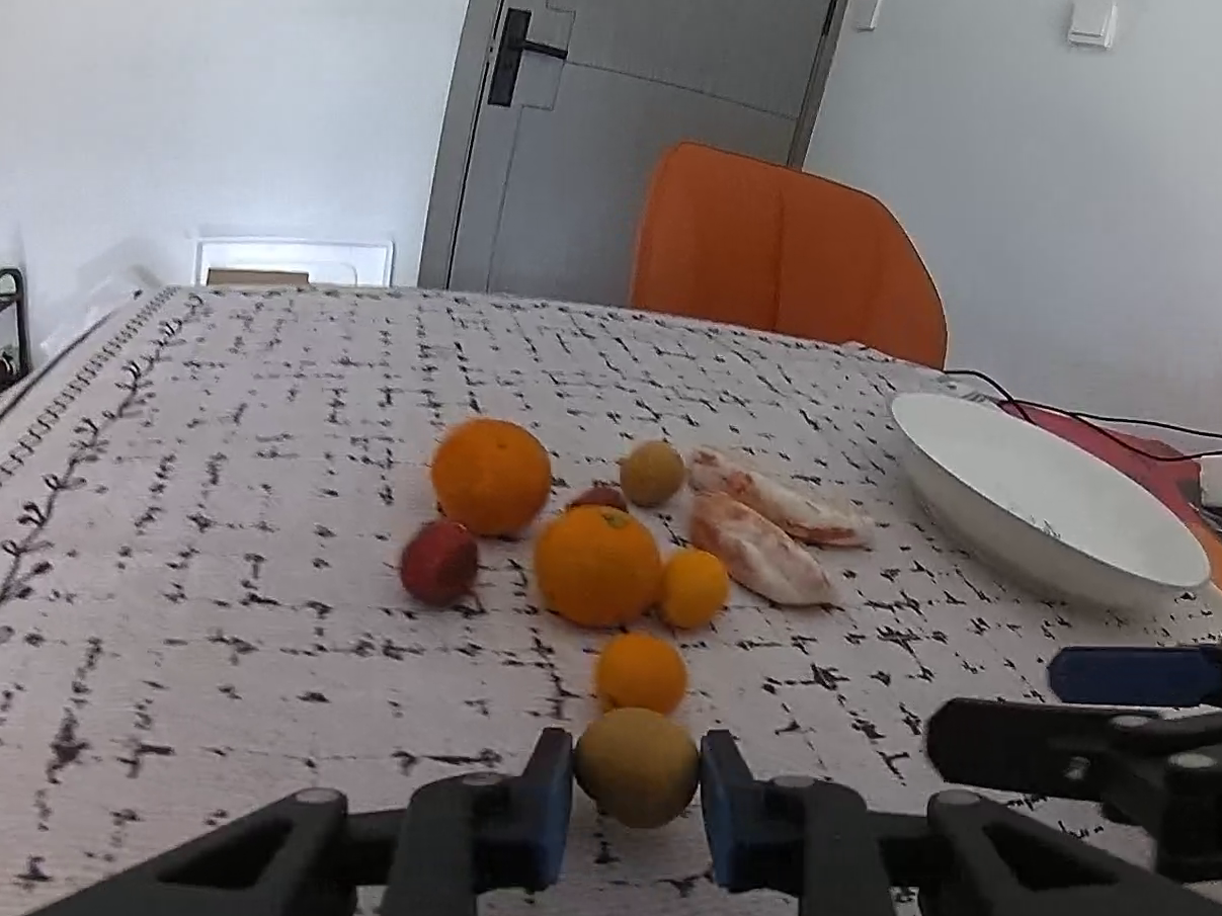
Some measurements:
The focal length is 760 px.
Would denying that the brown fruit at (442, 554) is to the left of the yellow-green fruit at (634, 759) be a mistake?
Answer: yes
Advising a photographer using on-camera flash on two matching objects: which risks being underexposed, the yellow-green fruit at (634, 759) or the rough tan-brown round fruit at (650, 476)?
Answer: the rough tan-brown round fruit
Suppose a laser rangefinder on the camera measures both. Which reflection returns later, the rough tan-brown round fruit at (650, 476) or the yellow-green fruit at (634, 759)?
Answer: the rough tan-brown round fruit
